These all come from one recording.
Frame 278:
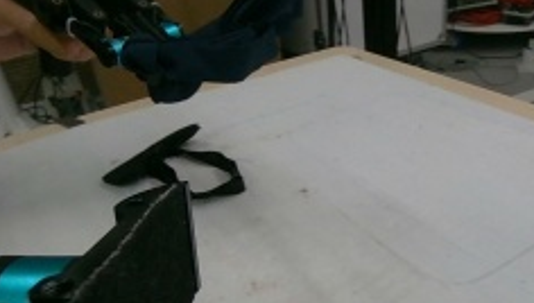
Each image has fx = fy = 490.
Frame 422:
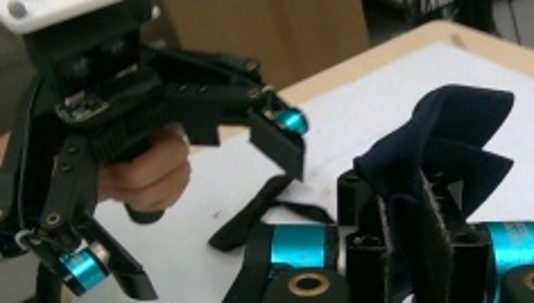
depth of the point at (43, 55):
22.5 centimetres
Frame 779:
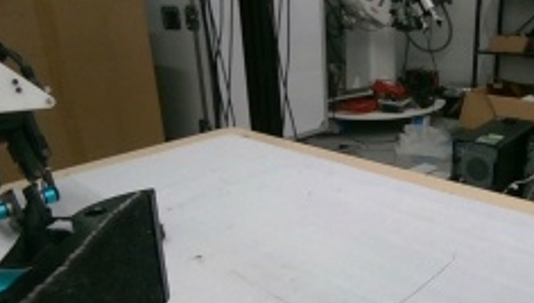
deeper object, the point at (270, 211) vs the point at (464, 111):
The point at (464, 111)
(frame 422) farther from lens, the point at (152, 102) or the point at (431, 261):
The point at (152, 102)
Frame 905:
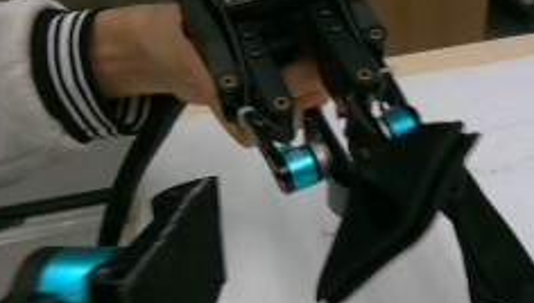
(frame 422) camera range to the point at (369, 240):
8.5 centimetres
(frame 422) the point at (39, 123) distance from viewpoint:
23.7 centimetres
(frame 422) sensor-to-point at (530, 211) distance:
35.3 centimetres
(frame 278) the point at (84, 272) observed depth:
6.7 centimetres
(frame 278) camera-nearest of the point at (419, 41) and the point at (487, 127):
The point at (487, 127)
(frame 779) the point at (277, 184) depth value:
56.2 centimetres
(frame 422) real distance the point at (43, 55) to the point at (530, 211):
33.3 centimetres
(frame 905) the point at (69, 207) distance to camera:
154.3 centimetres
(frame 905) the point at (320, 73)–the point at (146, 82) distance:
11.8 centimetres
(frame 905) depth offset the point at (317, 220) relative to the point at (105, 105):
6.2 centimetres
